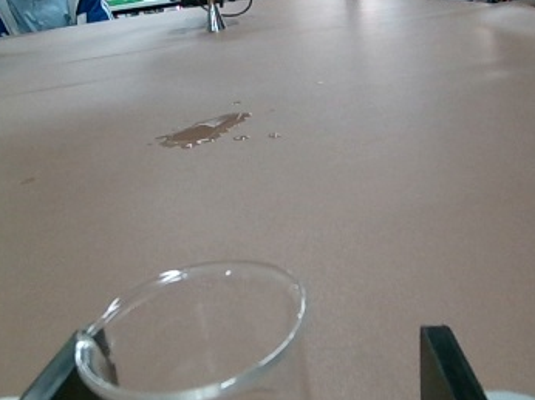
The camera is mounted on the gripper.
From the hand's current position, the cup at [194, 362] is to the left.
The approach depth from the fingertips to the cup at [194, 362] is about 2 centimeters.
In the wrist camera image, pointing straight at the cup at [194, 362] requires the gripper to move down.
